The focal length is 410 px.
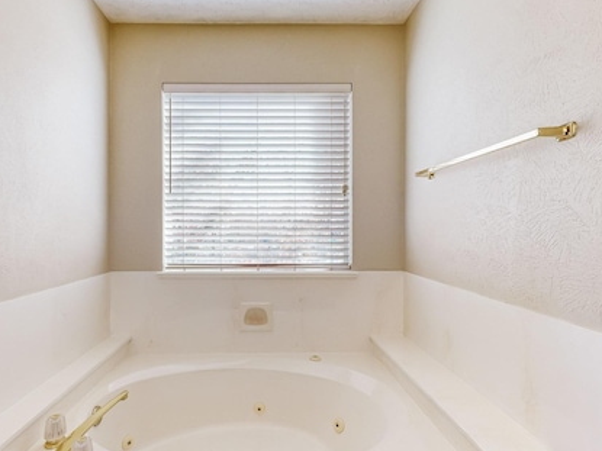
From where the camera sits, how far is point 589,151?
38.3 inches

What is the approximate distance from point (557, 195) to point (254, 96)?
146 cm

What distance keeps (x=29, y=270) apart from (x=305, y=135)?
1.42 meters

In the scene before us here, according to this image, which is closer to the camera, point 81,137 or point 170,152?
point 81,137

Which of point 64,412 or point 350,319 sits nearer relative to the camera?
point 64,412

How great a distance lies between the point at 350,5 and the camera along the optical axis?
1.94 m

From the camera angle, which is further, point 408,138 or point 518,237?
point 408,138

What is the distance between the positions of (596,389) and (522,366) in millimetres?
253

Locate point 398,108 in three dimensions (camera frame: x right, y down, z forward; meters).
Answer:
(0.48, -0.60, 2.16)

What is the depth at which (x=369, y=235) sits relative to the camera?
214 centimetres

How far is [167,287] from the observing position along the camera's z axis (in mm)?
1991

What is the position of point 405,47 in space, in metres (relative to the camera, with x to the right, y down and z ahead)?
(0.51, -0.90, 2.15)

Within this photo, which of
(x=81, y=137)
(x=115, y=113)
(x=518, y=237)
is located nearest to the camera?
(x=518, y=237)

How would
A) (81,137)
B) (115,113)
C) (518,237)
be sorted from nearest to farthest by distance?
(518,237)
(81,137)
(115,113)

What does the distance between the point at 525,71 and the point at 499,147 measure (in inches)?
8.3

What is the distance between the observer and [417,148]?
200 centimetres

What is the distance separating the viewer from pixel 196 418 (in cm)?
186

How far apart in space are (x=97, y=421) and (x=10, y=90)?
41.6 inches

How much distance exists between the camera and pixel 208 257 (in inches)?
81.1

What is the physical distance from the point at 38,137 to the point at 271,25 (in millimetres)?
1279

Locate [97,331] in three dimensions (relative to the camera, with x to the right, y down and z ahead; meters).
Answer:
(-0.96, 0.50, 1.80)

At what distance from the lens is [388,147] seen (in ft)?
7.06

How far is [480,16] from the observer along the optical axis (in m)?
1.43
